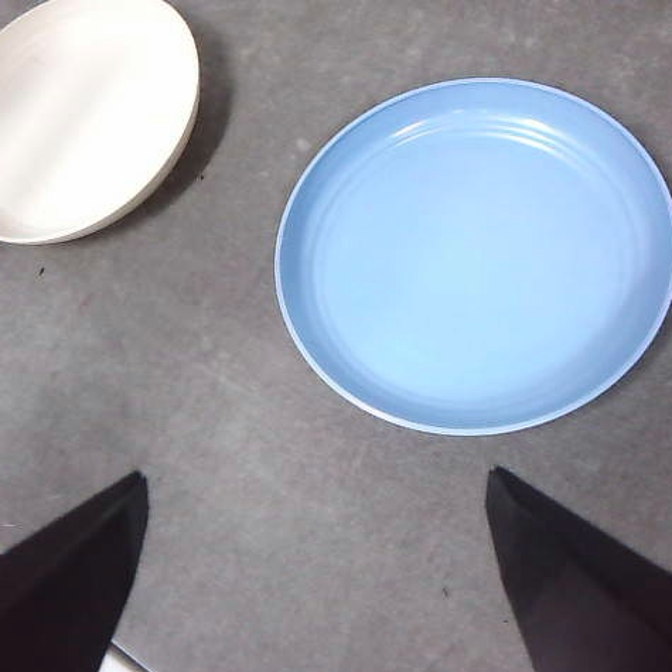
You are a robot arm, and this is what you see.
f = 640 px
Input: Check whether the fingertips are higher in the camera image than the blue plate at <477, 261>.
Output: No
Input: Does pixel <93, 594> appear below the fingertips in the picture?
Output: Yes
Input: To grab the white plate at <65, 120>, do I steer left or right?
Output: Left
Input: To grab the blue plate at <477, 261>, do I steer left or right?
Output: Right
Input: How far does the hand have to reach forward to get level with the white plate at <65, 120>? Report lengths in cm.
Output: 37.1 cm
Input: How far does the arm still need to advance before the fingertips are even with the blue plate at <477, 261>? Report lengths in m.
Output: 0.232 m
